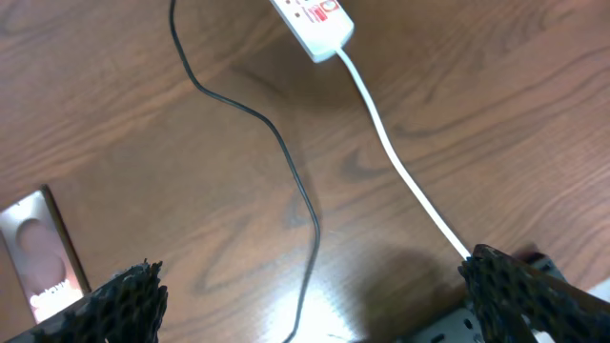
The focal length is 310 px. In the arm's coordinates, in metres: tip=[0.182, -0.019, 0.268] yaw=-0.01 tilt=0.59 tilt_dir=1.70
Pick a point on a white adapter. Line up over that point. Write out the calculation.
White adapter: at (318, 22)
Where the gripper would land: (326, 236)
Offset right in the image: about -0.006 m
Offset up in the image: about 0.257 m
Image right, in the arm's axes = (cos(yaw), sin(yaw)) = (cos(-0.01), sin(-0.01)) = (1.000, -0.010)
Image up, in the arm's axes = (-sin(yaw), cos(yaw)) = (0.010, 1.000)
Move = offset right * image right + offset up * image up = -0.006 * (1.000, -0.010) + 0.257 * (0.010, 1.000) = (-0.003, 0.257) m
Target = tip + move = (0.182, -0.019) + (-0.003, 0.257) = (0.179, 0.238) m
Distance to move = sqrt((-0.003)^2 + 0.257^2) = 0.257 m
Lined up before moving (within 0.02 m)? 0.257 >= 0.02, so no
